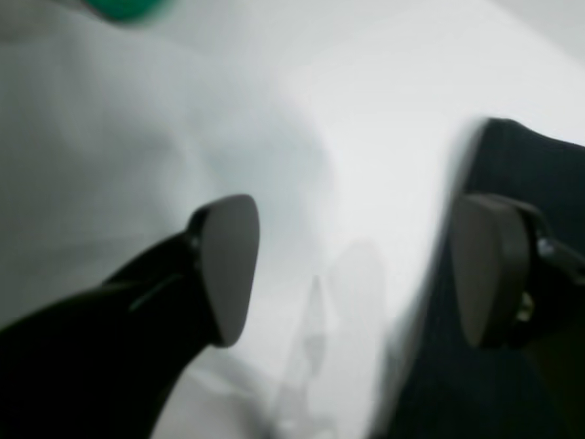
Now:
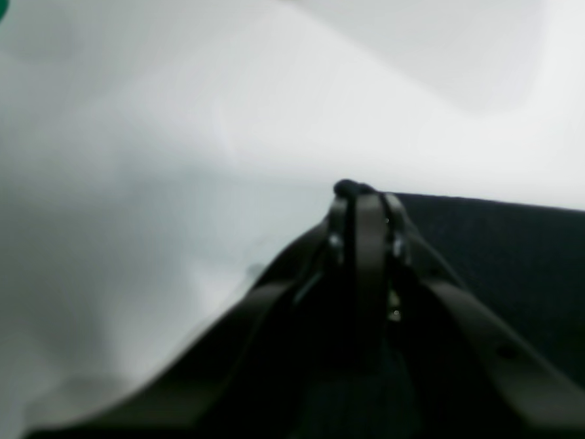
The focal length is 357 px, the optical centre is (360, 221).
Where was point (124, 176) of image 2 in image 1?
[272, 186]
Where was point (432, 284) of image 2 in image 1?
on the gripper
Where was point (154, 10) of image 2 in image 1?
[301, 8]
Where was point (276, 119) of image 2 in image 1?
[420, 133]
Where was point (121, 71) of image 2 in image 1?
[270, 76]
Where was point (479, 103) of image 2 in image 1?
out of view
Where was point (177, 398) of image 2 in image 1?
on the gripper
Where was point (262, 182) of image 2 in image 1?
[403, 201]
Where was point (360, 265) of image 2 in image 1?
moved
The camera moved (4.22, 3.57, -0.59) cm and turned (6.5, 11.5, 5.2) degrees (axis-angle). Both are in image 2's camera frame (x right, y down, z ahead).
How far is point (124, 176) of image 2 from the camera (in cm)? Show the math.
In image 1: (272, 186)
Lens distortion: small
Without the rotation = (272, 186) rotated by (-6.5, -11.5, -5.2) degrees = (190, 238)
Parallax in x = 190 - 124 = 66 px
Pixels from centre = 190 - 360 = -170 px
Depth = (focal length * move right - pixels from centre * move ahead) / parallax = (357 * 4.22 - (-170) * (-0.59)) / 66 = (1506.54 - 100.3) / 66 = 1406.24 / 66 = 21.3 cm
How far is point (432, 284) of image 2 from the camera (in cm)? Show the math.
In image 1: it moves with the camera, so can't triangulate
Depth: about 8.2 cm
